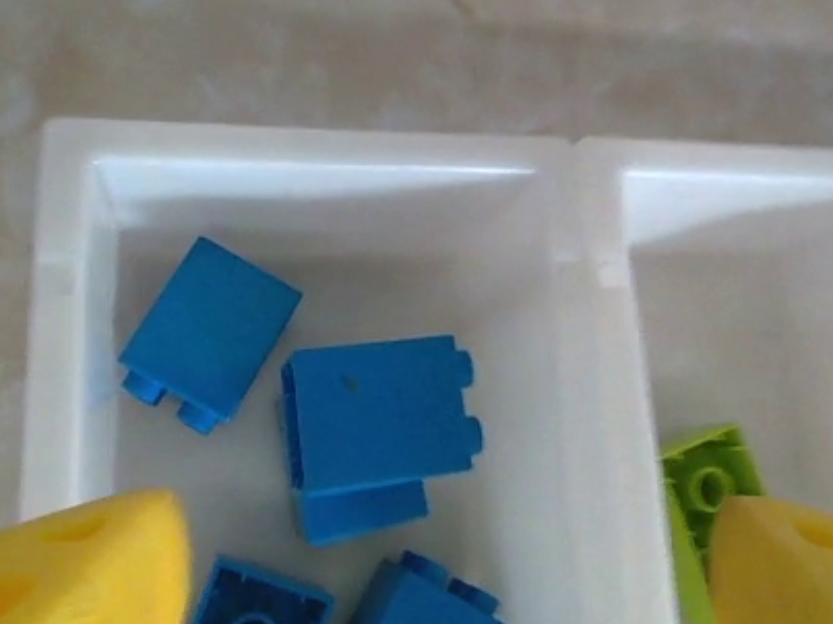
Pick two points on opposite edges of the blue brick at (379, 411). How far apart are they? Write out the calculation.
Real span ≈ 3.1 cm
Edge pixels: (373, 344), (387, 484)
Span in pixels = sqrt((387 - 373)^2 + (484 - 344)^2) = 141 px
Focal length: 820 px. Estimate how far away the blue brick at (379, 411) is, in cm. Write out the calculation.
Distance = focal length * real span / span in pixels = 820 * 3.1 / 141 = 18.0 cm
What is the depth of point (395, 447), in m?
0.183
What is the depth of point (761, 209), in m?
0.239
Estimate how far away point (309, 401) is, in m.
0.180
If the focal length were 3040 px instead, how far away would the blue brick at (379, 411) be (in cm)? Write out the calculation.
Distance = focal length * real span / span in pixels = 3040 * 3.1 / 141 = 66.8 cm
